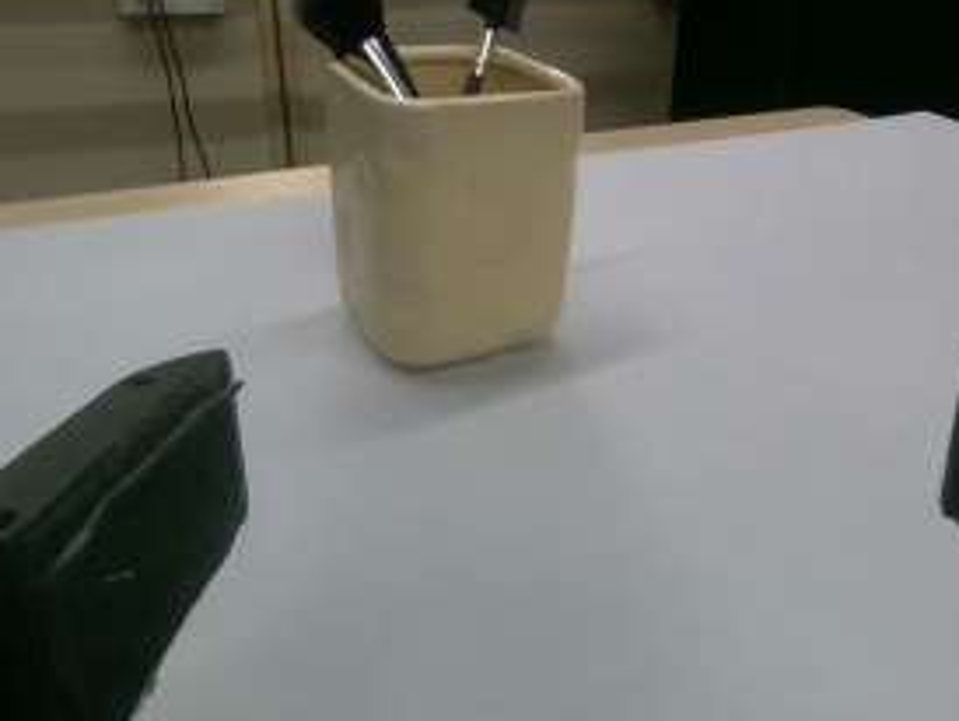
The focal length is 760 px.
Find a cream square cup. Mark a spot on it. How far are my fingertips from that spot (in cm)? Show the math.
Where the fingertips would meet: pixel (583, 379), depth ≈ 11.4 cm
Cream square cup: pixel (456, 208), depth ≈ 26.6 cm
Ahead = object depth - fingertip depth = 26.6 - 11.4 = 15.2 cm
Right of the fingertips ≈ -3.1 cm
Down from the fingertips ≈ -5.0 cm
Straight-line distance = √(ahead² + right² + down²) = √(15.2² + (-3.1)² + (-5.0)²) = 16.3 cm
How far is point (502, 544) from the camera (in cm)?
23.2
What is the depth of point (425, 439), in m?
0.271
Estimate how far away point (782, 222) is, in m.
0.462
